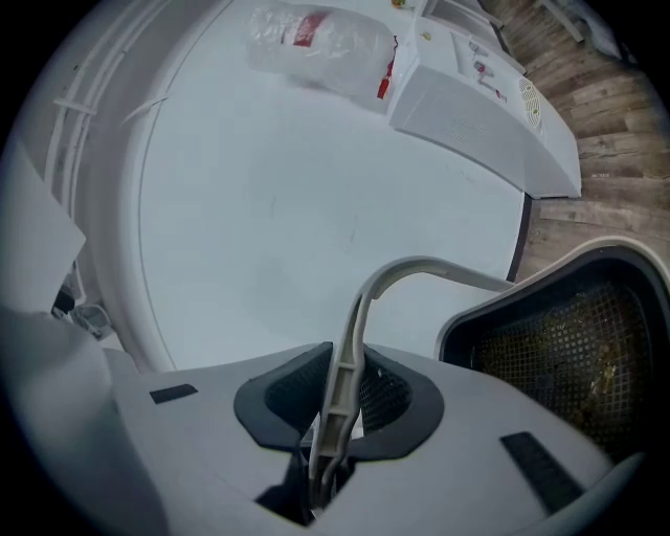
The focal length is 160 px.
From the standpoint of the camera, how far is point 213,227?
0.496 meters

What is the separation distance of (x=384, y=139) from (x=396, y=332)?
2.234 ft

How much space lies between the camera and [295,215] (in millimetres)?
486

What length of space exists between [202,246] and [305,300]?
46.7cm

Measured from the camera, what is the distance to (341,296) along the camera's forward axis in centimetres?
54.1

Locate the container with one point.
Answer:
(565, 347)

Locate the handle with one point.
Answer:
(352, 336)

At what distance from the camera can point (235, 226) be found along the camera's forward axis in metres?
0.495

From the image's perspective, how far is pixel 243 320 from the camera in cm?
57.2

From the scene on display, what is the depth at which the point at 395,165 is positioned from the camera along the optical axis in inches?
17.62

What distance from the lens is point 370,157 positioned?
44.4 centimetres

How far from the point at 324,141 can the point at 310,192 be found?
0.175 metres

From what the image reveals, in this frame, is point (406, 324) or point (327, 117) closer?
point (327, 117)

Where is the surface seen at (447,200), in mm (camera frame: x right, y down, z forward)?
(378, -223, 466)

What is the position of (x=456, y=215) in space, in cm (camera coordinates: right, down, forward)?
(42.2, -17.6, 47.5)

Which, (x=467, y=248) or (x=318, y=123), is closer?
(x=318, y=123)

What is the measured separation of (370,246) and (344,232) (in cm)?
9.2

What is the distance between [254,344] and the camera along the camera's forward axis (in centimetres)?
60.1
